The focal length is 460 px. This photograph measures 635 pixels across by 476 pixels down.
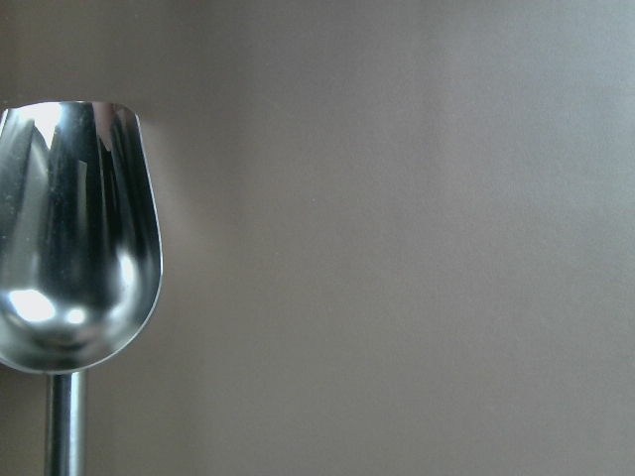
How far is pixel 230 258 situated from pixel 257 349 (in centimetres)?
5.9

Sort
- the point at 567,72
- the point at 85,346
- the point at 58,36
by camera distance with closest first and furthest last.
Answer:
1. the point at 85,346
2. the point at 58,36
3. the point at 567,72

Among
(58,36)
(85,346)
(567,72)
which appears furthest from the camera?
(567,72)

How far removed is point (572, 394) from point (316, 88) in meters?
0.261

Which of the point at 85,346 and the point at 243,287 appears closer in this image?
the point at 85,346

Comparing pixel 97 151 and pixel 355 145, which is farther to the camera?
pixel 355 145

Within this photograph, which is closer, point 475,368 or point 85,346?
point 85,346

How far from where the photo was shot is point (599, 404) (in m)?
0.308

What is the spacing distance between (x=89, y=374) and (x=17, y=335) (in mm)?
57

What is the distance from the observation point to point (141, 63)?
0.872 ft

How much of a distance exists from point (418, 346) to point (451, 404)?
0.147ft

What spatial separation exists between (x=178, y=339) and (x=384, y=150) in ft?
0.561

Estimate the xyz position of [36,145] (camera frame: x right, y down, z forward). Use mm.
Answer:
(-150, -48, 243)

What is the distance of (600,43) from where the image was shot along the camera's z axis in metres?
0.295

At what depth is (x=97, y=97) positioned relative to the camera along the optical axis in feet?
0.866

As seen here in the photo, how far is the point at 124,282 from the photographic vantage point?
0.808ft

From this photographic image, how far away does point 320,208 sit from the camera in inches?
11.08

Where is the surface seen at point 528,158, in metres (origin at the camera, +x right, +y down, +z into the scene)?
(0.134, -0.050, 0.294)

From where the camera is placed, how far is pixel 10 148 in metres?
0.239

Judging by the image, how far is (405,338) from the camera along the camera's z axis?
0.957 ft

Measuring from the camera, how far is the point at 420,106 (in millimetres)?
285

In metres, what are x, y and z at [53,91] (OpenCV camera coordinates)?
(-0.152, -0.083, 0.261)

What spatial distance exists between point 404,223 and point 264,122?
0.106 m
